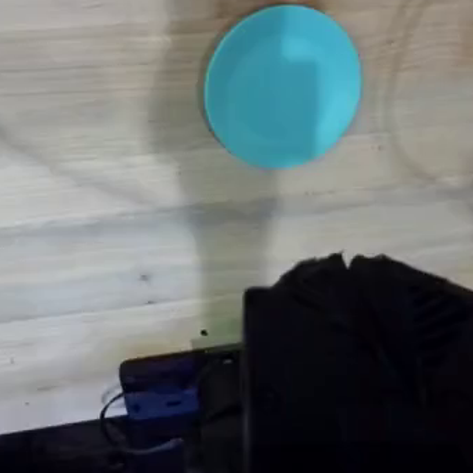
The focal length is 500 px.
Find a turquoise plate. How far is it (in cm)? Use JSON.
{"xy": [281, 83], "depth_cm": 36.2}
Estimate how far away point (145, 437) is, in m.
0.505
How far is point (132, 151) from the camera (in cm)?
37.5
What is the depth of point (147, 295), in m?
0.438
